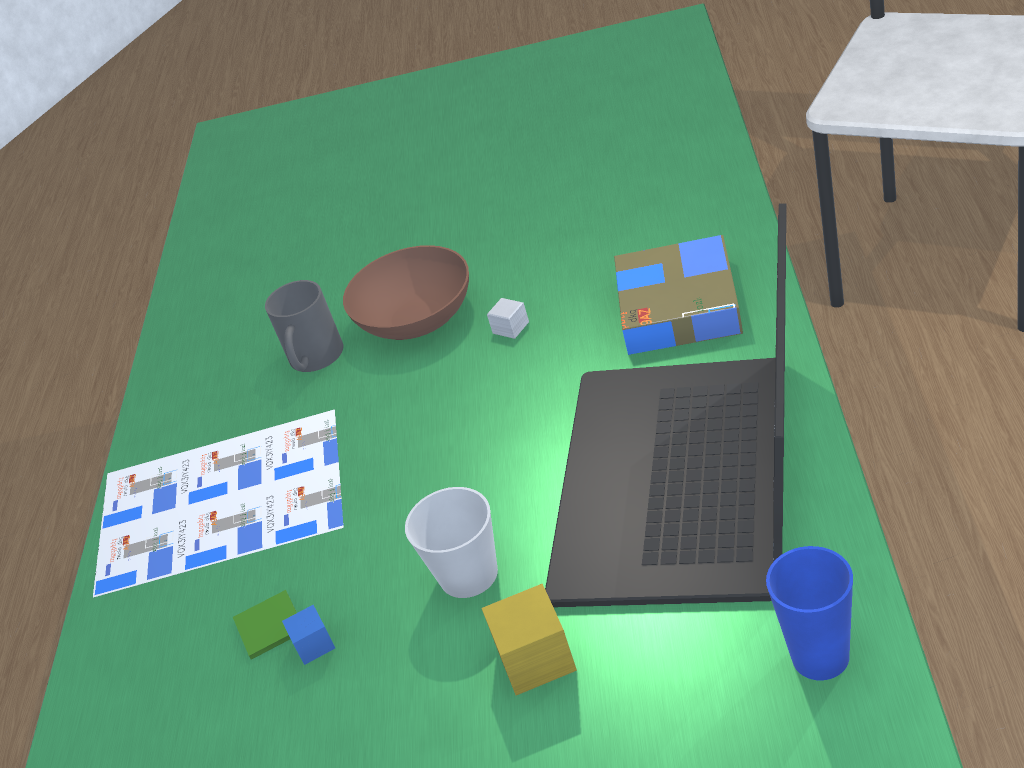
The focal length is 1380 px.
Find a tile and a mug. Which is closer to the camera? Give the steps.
Tile: pixel (265, 624), depth ~ 146.0 cm
Mug: pixel (304, 325), depth ~ 173.7 cm
Comparison: 146.0 < 173.7
Closer: tile
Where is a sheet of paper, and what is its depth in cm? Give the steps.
Pixel: (219, 503)
Endpoints: (100, 535), (338, 468)
Size in the image = sqrt((338 - 100)**2 + (535 - 468)**2) = 247 px
True size ~ 29.6 cm
Depth = focal length * true size / size in the image = 1380 * 29.6 / 247 = 165.4 cm
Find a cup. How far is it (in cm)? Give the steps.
Pixel: (810, 589)
Endpoints: (809, 546), (809, 678)
Size in the image = 678 - 546 = 132 px
True size ~ 12.4 cm
Depth = focal length * true size / size in the image = 1380 * 12.4 / 132 = 129.6 cm
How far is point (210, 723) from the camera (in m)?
1.386
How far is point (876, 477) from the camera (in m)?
2.518
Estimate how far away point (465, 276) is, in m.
1.792
